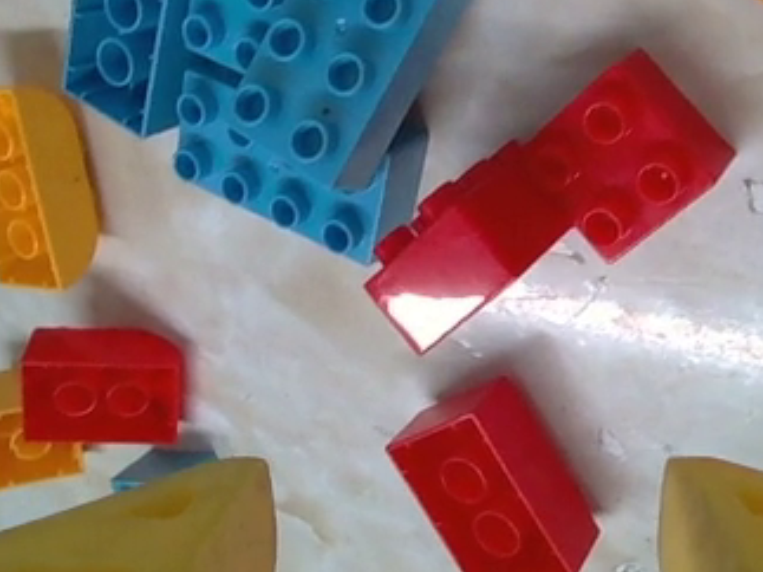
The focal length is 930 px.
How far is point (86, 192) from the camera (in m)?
0.29
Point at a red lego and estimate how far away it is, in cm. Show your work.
Position in the image: (478, 459)
Edges: (437, 532), (561, 455)
Size in the image = √((561 - 437)² + (532 - 455)²) = 146 px
True size ≈ 3.8 cm
Distance from the camera = focal length · true size / size in the image = 930 · 3.8 / 146 = 24.2 cm
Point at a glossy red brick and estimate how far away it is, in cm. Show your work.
Position in the image: (631, 152)
Edges: (567, 210), (688, 101)
Size in the image = √((688 - 567)² + (210 - 101)²) = 163 px
True size ≈ 3.4 cm
Distance from the camera = focal length · true size / size in the image = 930 · 3.4 / 163 = 19.4 cm
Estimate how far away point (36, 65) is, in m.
0.29
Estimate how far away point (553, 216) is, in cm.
19.6
